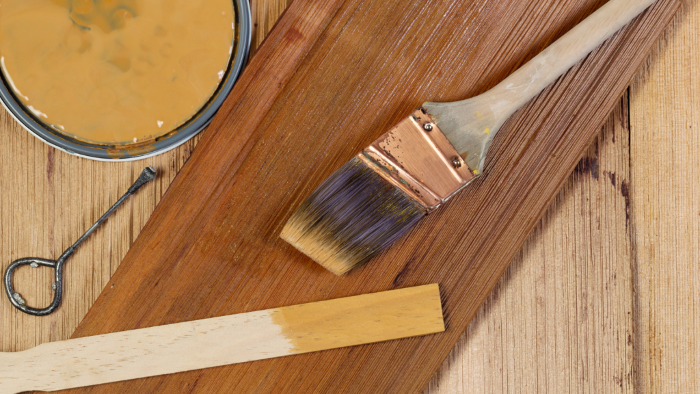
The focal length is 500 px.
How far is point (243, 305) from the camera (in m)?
0.29
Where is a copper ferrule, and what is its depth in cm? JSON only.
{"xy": [418, 161], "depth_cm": 26.7}
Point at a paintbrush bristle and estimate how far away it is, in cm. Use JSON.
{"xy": [351, 217], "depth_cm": 26.8}
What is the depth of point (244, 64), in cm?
28.8
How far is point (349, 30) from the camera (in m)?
0.29
